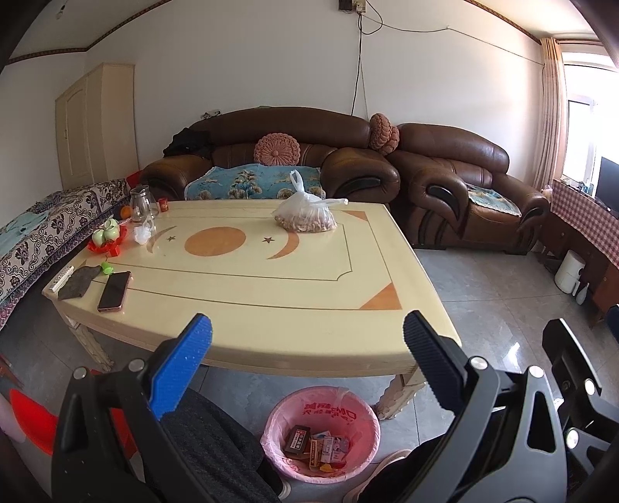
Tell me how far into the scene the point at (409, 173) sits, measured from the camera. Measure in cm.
about 145.4 cm

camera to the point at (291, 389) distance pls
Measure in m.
about 0.762 m

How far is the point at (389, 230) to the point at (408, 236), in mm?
about 854 mm

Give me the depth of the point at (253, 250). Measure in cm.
about 69.3 cm

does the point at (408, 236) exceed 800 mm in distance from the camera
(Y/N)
Y

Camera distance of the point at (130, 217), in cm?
about 83.9 cm

